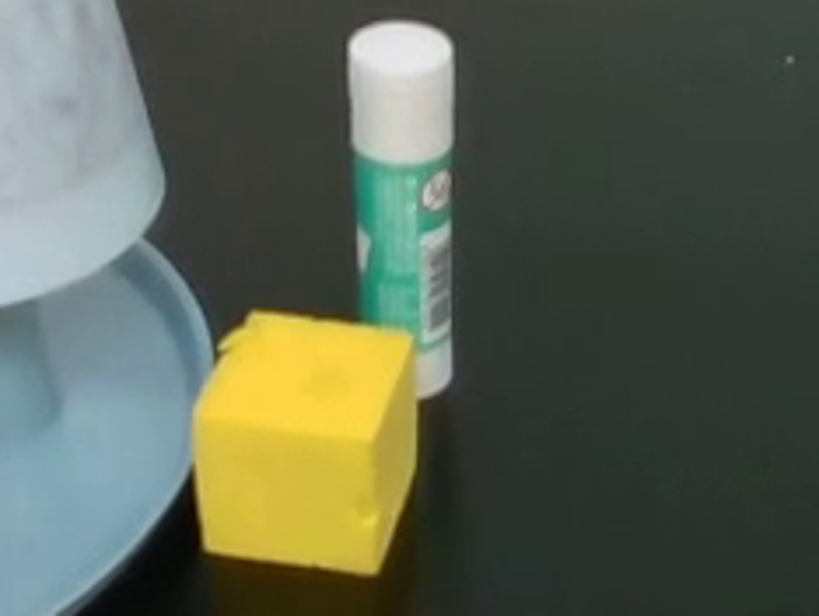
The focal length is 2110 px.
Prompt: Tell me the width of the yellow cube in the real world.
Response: 1.5 inches.

